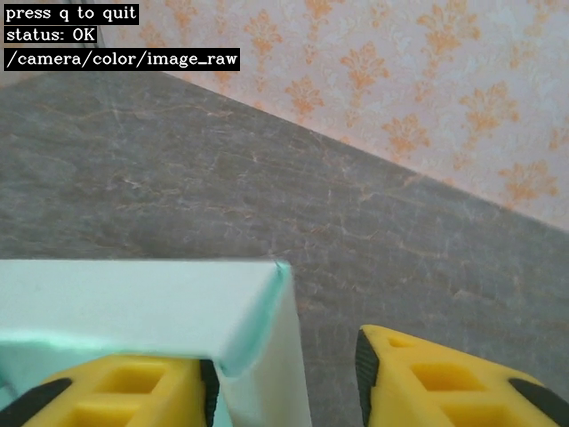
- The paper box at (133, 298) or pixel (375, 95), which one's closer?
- The nearer one is the paper box at (133, 298).
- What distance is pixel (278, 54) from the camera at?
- I'd estimate 17.8 in.
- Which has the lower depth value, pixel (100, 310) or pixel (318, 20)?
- Pixel (100, 310) is nearer.
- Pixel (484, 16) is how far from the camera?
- That's 12.6 in.
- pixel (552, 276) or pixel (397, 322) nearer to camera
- Pretty sure it's pixel (397, 322).
